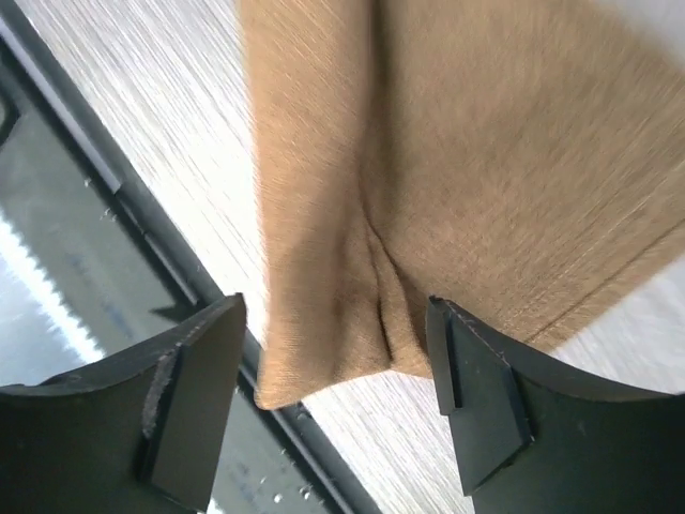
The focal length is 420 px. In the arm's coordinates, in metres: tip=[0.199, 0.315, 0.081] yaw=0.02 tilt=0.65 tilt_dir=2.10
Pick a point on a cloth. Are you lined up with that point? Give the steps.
Cloth: at (478, 154)
Spot straight below the gripper: (382, 256)
Gap right in the picture ≈ 0.040 m
Gap up in the picture ≈ 0.050 m
Picture right, in the arm's axes = (cos(yaw), sin(yaw)) = (cos(0.02), sin(0.02)) = (1.000, 0.020)
Picture up, in the arm's axes = (-sin(yaw), cos(yaw)) = (-0.020, 1.000)
Move = gap right × picture right + gap up × picture up = 0.040 × (1.000, 0.020) + 0.050 × (-0.020, 1.000) = (0.039, 0.051) m
New position = tip + move = (0.199, 0.315) + (0.039, 0.051) = (0.238, 0.366) m
Length of the move = √(0.039² + 0.051²) = 0.064 m
Lined up (within 0.02 m)? 0.064 ≥ 0.02, so no
